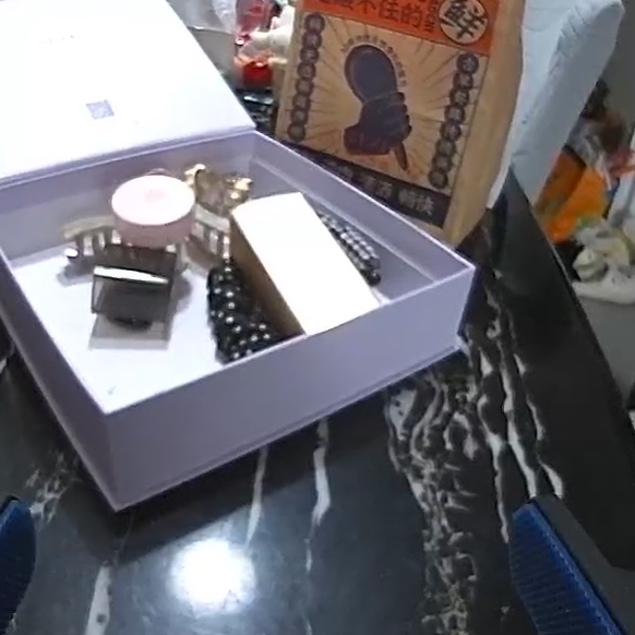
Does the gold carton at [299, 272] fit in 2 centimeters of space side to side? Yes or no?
no
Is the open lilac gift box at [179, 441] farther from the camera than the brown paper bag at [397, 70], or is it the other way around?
the brown paper bag
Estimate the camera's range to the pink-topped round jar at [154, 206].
38.8 centimeters
